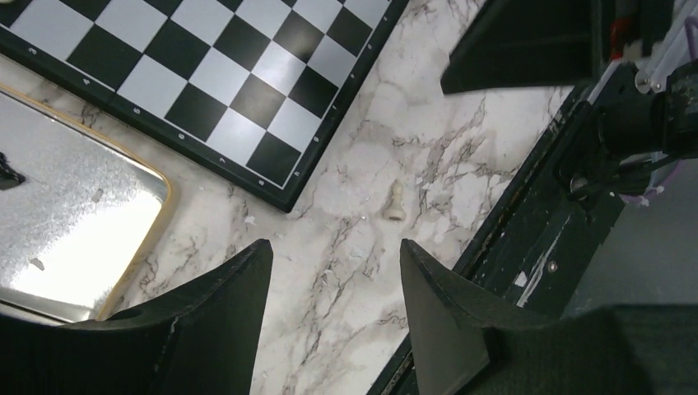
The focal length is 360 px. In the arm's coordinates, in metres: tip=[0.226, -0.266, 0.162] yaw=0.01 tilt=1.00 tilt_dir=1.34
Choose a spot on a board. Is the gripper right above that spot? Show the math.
Board: pixel (231, 76)
Where the gripper would land: (276, 239)
Error right in the image ≈ -0.039 m
Error up in the image ≈ 0.120 m
Image right, in the arm's axes = (cos(yaw), sin(yaw)) = (cos(0.01), sin(0.01)) = (1.000, 0.010)
Image up, in the arm's axes = (-sin(yaw), cos(yaw)) = (-0.010, 1.000)
Move = error right × image right + error up × image up = -0.039 × (1.000, 0.010) + 0.120 × (-0.010, 1.000) = (-0.040, 0.120) m
Goal = tip + move = (0.226, -0.266) + (-0.040, 0.120) = (0.186, -0.146) m
Distance to move = √((-0.040)² + 0.120²) = 0.126 m
Lined up (within 0.02 m)? 0.126 ≥ 0.02, so no
